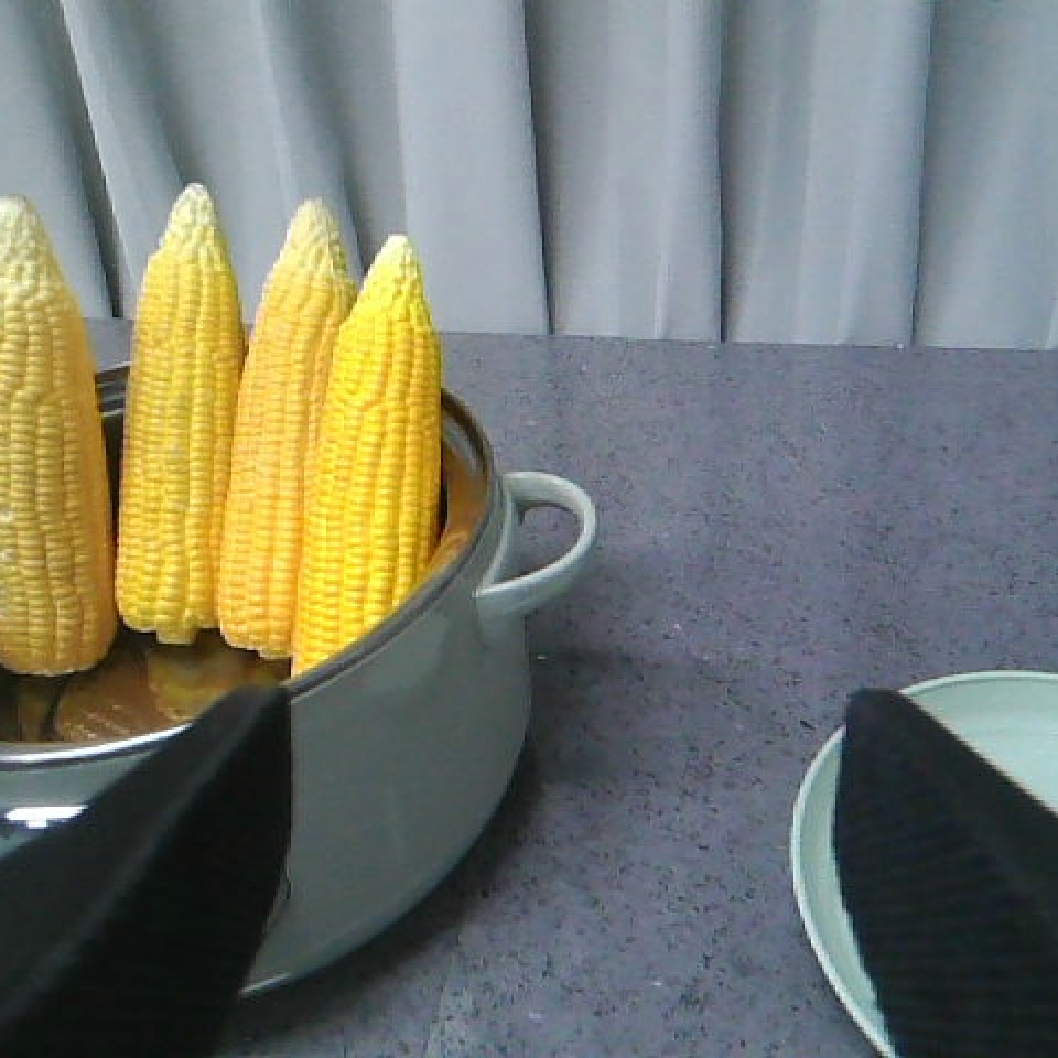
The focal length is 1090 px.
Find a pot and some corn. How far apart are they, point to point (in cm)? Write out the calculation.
Pot: at (408, 721), depth ≈ 34.0 cm
Corn: at (188, 331), depth ≈ 43.5 cm
Gap across the image ≈ 16.9 cm
Depth gap = 43.5 - 34.0 = 9.5 cm
Straight-line distance = sqrt(gap across the image^2 + depth gap^2) = sqrt(16.9^2 + 9.5^2) = 19.4 cm
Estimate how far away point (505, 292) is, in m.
0.783
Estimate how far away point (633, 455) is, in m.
0.657
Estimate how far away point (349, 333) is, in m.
0.404
